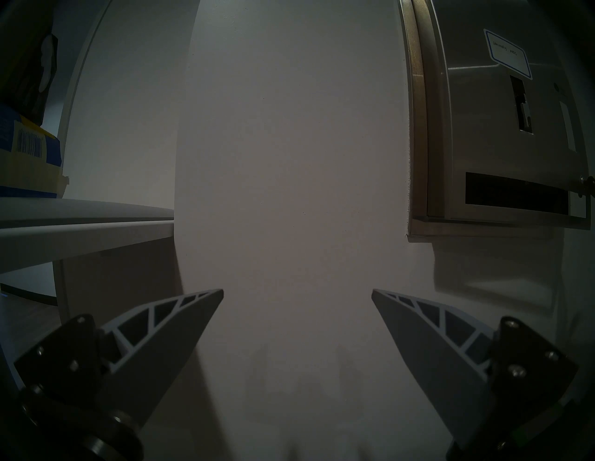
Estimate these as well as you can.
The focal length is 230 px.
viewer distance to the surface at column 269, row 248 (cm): 26.1
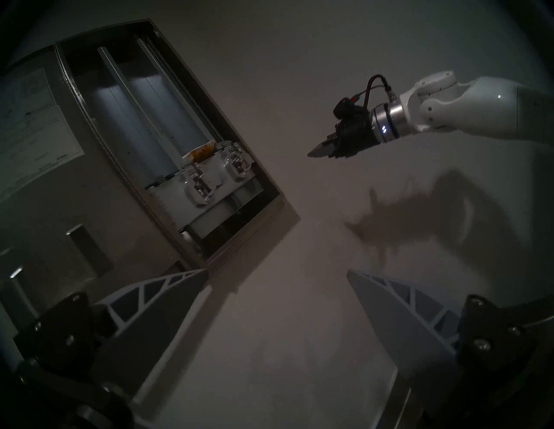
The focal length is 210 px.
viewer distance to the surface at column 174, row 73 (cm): 50.2
